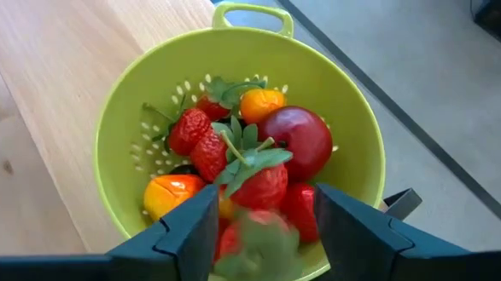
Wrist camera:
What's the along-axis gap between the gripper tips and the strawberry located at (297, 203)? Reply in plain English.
It's 3 cm.
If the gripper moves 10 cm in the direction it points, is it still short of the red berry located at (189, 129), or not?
No.
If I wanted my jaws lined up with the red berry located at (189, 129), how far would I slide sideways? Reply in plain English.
Roughly 4 cm left for the red berry located at (189, 129).
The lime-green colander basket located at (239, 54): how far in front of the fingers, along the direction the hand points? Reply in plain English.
About 10 cm, forward only.
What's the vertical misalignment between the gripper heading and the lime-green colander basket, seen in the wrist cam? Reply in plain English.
The lime-green colander basket is 5 cm up.
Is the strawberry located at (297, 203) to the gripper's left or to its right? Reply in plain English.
Pretty sure it's right.
